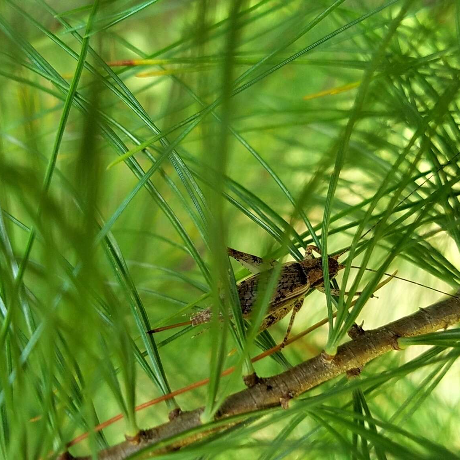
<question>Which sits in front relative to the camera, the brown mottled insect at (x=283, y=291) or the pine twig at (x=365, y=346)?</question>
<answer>That would be the pine twig.</answer>
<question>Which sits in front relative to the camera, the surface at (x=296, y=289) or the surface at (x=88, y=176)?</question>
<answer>That would be the surface at (x=88, y=176).</answer>
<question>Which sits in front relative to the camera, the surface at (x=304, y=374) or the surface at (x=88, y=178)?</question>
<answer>That would be the surface at (x=88, y=178).</answer>
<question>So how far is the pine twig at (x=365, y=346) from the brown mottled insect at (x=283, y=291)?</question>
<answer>I'd say 26 mm.</answer>
